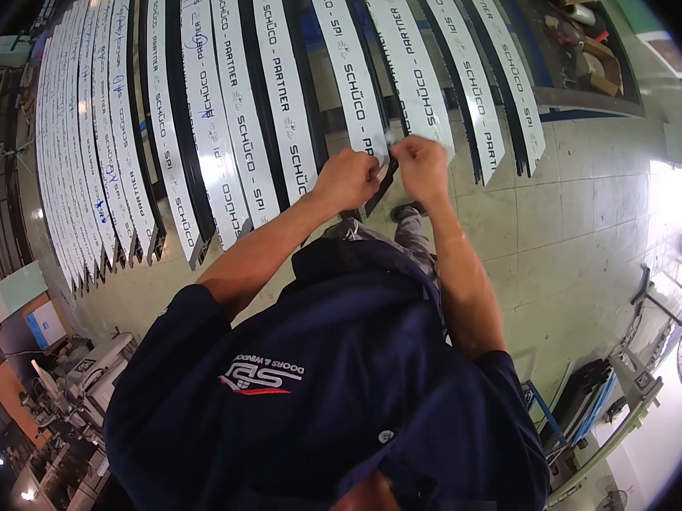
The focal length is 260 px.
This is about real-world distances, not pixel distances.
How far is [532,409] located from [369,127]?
2.722 m

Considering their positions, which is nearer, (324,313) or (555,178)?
(324,313)

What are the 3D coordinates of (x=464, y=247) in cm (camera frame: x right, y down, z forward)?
(17.9, -1.2, 35.1)

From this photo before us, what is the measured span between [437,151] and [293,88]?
0.280 m

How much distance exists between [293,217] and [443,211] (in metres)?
0.216

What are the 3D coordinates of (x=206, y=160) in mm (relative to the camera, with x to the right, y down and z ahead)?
(-269, -193, 455)

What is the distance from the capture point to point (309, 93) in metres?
0.448

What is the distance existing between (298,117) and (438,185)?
0.896 feet

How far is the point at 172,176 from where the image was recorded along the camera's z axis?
46.7 cm

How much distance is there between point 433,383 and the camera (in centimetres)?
21.5

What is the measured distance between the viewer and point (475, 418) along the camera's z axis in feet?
0.599

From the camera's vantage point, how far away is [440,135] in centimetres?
42.0

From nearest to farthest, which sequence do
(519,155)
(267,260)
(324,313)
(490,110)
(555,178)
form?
(324,313) < (267,260) < (490,110) < (519,155) < (555,178)

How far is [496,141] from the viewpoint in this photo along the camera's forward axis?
1.350ft

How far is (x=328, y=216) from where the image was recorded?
37.0 cm

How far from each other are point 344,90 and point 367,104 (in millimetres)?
49

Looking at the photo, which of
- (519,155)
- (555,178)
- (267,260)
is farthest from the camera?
(555,178)

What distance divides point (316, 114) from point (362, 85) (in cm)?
11.1

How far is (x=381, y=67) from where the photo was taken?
426mm

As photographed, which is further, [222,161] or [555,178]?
[555,178]

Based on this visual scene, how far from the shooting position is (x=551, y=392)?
1.879 m

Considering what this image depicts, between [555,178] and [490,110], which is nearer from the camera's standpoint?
[490,110]

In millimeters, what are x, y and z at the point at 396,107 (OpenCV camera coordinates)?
(113, -296, 459)
